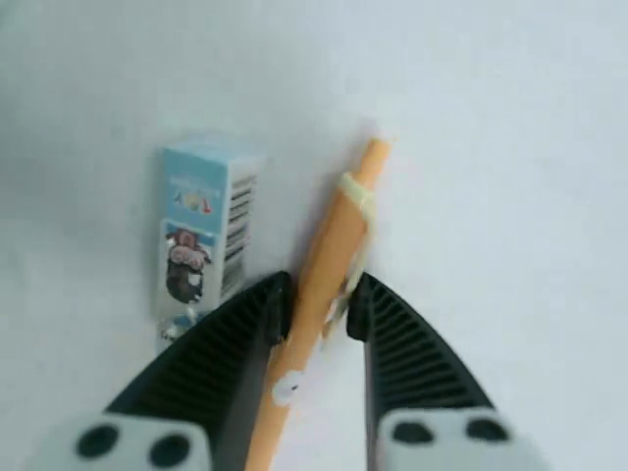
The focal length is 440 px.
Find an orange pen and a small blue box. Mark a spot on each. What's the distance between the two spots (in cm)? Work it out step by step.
Orange pen: pixel (330, 256), depth ≈ 12.6 cm
Small blue box: pixel (200, 230), depth ≈ 11.8 cm
Difference across the image ≈ 3.5 cm
Depth difference = 12.6 − 11.8 = 0.8 cm
Distance = √(difference across the image² + depth difference²) = √(3.5² + 0.8²) = 3.6 cm
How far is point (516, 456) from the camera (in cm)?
7.6
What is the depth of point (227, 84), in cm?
11.6
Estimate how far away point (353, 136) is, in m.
0.12
